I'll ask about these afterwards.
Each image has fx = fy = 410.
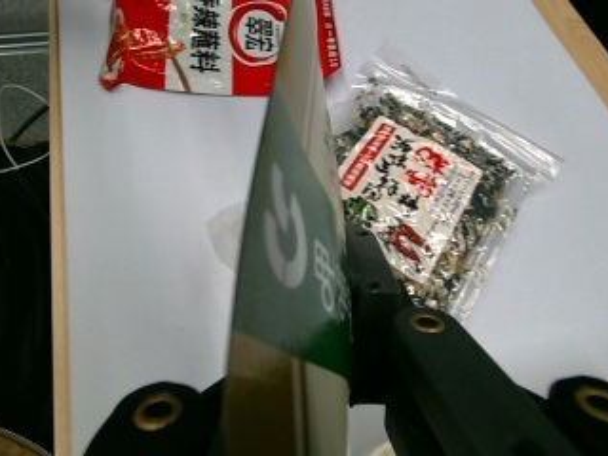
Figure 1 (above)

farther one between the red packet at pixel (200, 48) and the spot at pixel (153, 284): the red packet at pixel (200, 48)
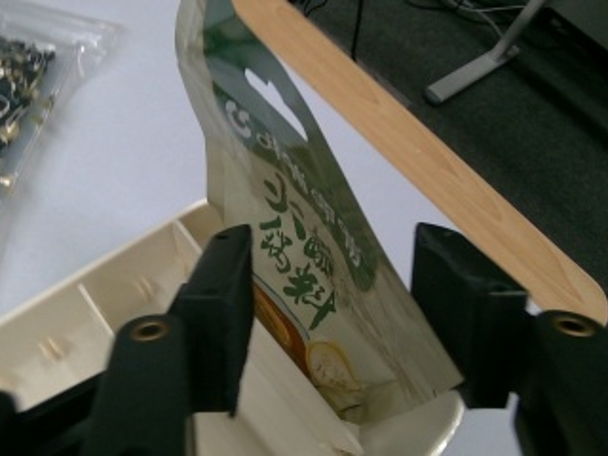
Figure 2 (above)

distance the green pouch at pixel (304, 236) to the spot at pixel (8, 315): 0.129 m
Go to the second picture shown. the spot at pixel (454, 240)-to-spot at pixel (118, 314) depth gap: 0.122 m
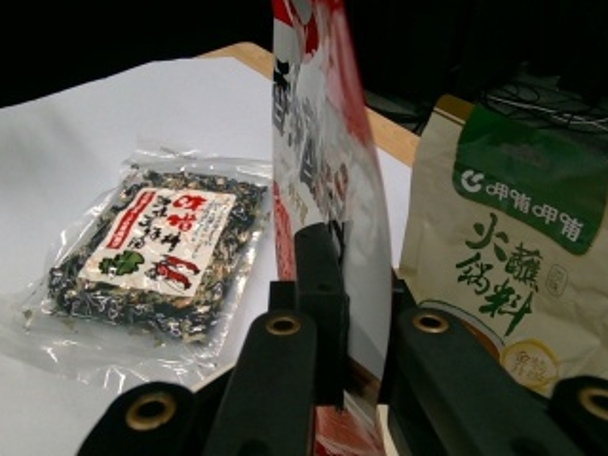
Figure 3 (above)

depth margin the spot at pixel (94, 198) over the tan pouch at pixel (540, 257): 0.225 m
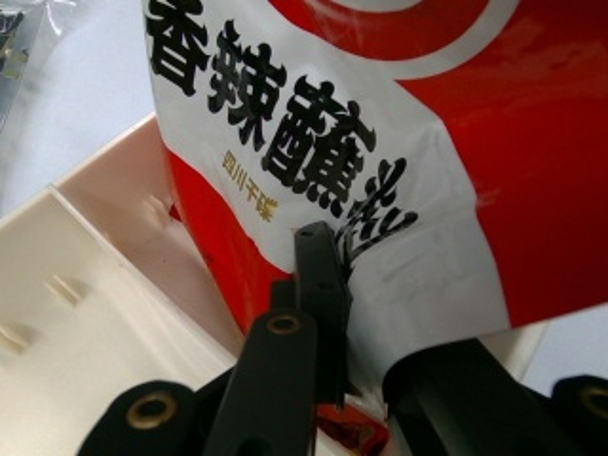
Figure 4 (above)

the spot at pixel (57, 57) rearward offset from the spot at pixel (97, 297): 0.080 m
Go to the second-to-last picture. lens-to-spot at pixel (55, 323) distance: 0.311 m
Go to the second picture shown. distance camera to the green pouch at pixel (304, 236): 0.122 m
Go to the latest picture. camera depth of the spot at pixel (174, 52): 0.100 m
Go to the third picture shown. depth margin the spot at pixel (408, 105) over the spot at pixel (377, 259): 1.701 m
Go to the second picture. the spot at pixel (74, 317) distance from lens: 0.193 m
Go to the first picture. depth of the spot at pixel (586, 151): 0.386 m
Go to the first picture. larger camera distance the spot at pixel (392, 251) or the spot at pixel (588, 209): the spot at pixel (588, 209)
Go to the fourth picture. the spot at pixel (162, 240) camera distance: 0.189 m
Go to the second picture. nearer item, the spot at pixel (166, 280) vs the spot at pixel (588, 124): the spot at pixel (166, 280)
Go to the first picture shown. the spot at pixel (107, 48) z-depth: 0.376 m
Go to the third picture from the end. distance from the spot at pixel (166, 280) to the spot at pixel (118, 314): 0.029 m
